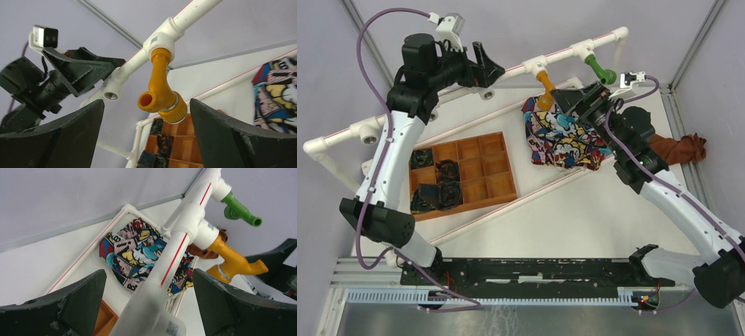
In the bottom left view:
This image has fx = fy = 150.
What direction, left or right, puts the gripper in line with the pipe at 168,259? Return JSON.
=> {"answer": "right"}
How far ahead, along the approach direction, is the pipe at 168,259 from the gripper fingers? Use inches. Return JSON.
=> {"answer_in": 0.9}
